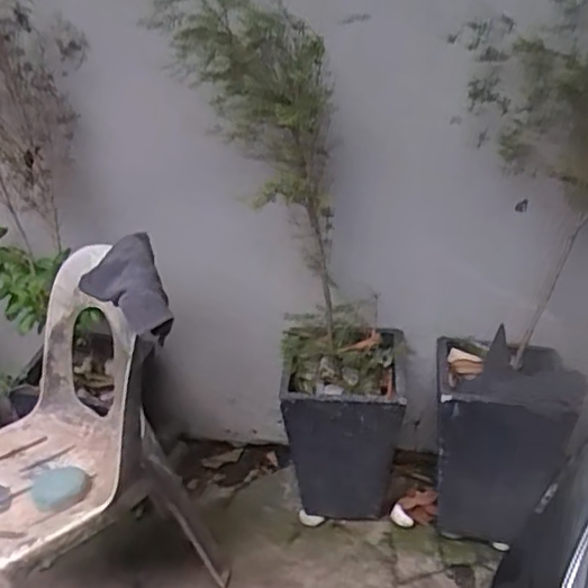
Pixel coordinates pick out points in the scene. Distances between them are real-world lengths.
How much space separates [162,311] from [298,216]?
15.61 inches

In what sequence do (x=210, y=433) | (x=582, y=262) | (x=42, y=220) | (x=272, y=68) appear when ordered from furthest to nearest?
(x=210, y=433) → (x=42, y=220) → (x=582, y=262) → (x=272, y=68)

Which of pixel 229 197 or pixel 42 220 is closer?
pixel 229 197

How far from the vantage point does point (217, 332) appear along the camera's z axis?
1.876 metres

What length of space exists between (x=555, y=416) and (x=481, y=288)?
1.253 feet

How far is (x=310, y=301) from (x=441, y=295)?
0.357 m

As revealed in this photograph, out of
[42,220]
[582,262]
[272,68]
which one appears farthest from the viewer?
[42,220]

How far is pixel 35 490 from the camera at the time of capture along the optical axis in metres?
1.428

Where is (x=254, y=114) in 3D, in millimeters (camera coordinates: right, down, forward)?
(-81, -367, 1439)

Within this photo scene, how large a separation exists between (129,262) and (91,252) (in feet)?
1.031

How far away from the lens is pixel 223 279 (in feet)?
5.846

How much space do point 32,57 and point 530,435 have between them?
1464mm

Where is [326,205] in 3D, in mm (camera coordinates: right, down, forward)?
(71, -194, 1537)

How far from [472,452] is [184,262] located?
0.869m

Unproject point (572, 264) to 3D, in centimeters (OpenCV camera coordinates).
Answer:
(64.7, -6.7, 162.5)

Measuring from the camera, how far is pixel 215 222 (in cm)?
169.5

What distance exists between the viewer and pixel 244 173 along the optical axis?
153.7cm

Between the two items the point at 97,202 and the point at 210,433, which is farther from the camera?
the point at 210,433

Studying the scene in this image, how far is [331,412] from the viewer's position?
1.599 m

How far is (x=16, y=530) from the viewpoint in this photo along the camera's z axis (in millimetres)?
1272

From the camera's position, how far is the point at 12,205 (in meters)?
1.746

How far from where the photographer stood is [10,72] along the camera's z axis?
1.672 meters

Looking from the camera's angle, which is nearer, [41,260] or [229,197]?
[229,197]
